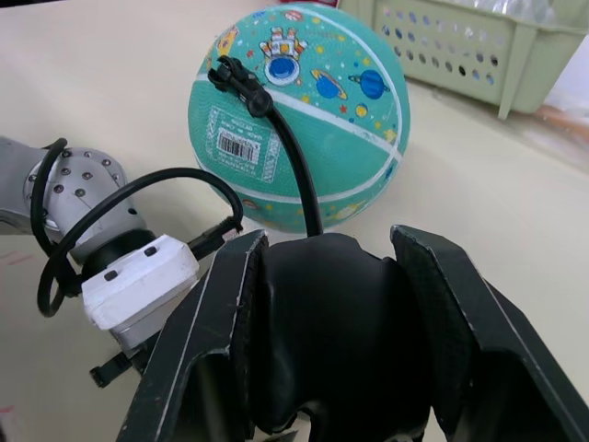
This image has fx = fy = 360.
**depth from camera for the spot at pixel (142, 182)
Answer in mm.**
190 millimetres

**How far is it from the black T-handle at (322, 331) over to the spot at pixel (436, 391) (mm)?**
24 millimetres

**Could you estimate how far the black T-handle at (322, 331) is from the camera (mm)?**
71 millimetres

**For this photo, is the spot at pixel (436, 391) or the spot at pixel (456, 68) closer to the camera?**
the spot at pixel (436, 391)

